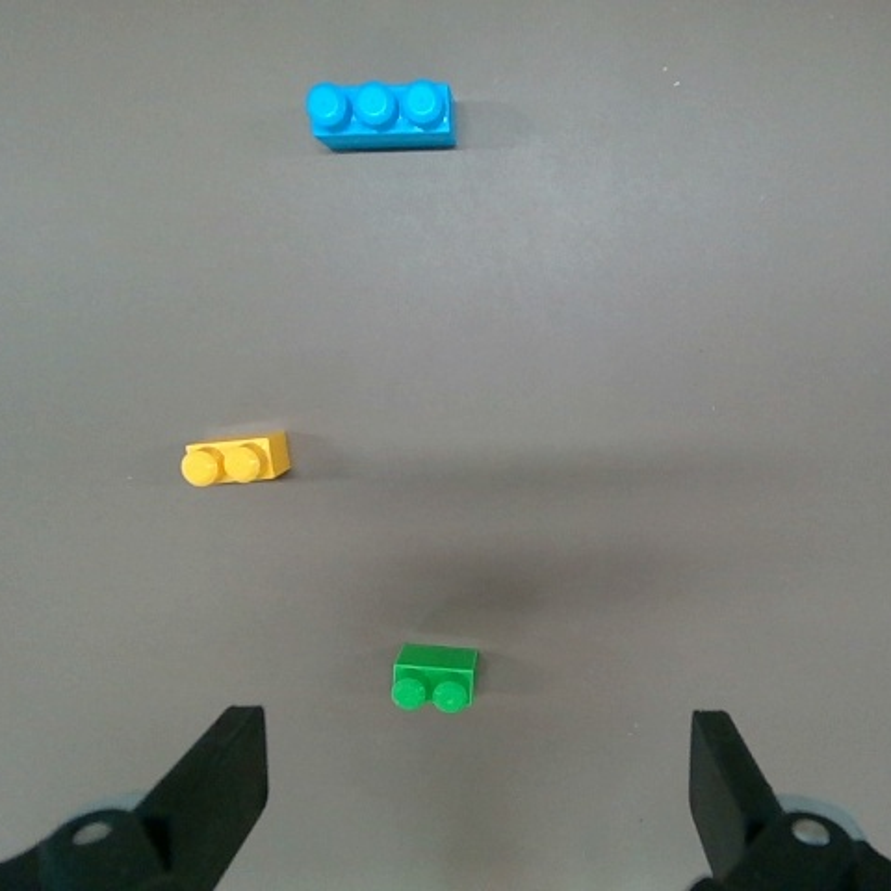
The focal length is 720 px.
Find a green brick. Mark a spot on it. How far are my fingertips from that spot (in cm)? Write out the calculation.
Where the fingertips would meet: pixel (482, 725), depth ≈ 16.4 cm
Green brick: pixel (435, 676), depth ≈ 55.9 cm
Forward = object depth - fingertip depth = 55.9 - 16.4 = 39.5 cm
Right of the fingertips ≈ -6.1 cm
Down from the fingertips ≈ 11.1 cm
Distance = √(forward² + right² + down²) = √(39.5² + (-6.1)² + 11.1²) = 41.5 cm
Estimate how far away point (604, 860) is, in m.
0.64
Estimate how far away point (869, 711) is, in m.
0.61
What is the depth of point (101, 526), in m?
0.58
